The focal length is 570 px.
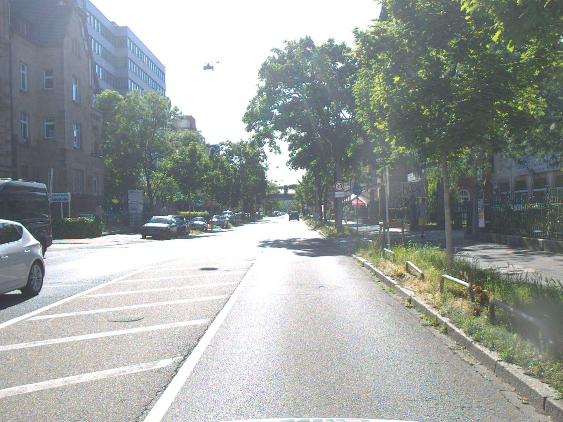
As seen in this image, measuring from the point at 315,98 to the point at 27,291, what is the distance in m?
24.3

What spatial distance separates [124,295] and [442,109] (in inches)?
257

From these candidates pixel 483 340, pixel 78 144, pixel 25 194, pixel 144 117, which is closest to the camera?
pixel 483 340

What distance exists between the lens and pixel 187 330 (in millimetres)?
7063

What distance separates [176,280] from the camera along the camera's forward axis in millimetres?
11979

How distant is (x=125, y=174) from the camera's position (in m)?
62.4

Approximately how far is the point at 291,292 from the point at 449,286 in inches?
108

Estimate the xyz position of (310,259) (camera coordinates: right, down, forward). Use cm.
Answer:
(85, 138, 1679)

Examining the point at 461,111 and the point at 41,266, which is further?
the point at 41,266

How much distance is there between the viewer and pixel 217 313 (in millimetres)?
8258

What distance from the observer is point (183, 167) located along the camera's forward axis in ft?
162

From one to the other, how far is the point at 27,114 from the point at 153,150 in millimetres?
21125

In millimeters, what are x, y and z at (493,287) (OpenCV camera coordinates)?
(3304, 1137, 8769)

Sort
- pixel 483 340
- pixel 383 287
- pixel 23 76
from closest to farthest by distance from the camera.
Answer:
1. pixel 483 340
2. pixel 383 287
3. pixel 23 76

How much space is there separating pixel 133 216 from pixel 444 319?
46.9 m

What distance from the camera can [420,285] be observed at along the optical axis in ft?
32.5

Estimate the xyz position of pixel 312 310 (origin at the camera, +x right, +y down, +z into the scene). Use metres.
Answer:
(0.47, 1.40, 8.39)

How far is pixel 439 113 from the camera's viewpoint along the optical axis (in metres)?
10.2

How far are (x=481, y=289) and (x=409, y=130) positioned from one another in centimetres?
347

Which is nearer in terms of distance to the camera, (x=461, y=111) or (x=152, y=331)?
(x=152, y=331)

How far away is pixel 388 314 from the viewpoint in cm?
821

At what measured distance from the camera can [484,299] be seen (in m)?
7.60

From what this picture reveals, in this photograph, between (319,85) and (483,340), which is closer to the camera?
(483,340)
